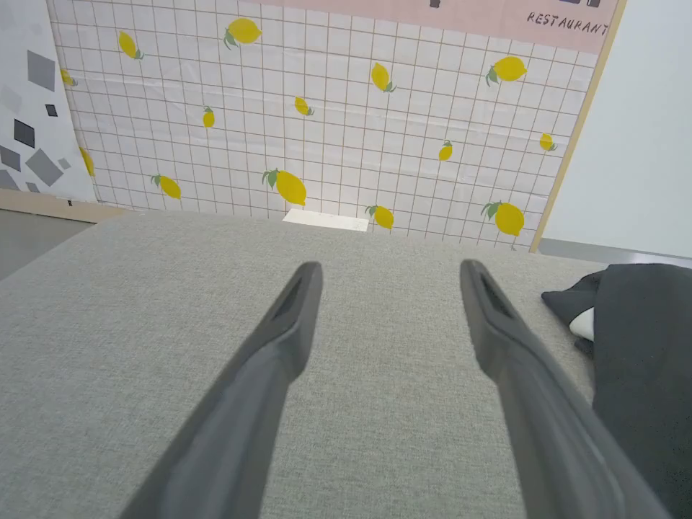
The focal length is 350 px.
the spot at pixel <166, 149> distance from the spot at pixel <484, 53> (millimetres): 812
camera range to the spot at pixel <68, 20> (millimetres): 803
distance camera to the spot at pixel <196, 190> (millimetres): 993
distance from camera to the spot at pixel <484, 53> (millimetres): 718
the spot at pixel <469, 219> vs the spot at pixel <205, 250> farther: spot at pixel <469, 219>
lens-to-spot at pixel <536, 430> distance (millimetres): 59
